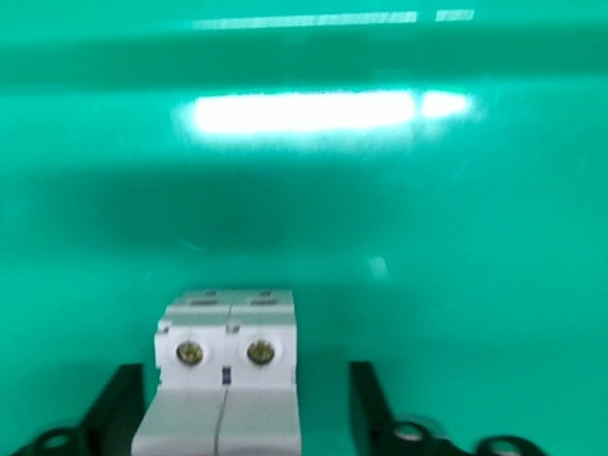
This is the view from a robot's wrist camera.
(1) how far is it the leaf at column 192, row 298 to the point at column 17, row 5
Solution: no leaf visible
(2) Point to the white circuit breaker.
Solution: column 224, row 400
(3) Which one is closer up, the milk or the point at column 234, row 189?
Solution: not in the image
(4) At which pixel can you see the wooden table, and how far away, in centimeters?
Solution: wooden table not found
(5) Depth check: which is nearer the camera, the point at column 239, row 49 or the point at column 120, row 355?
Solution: the point at column 239, row 49
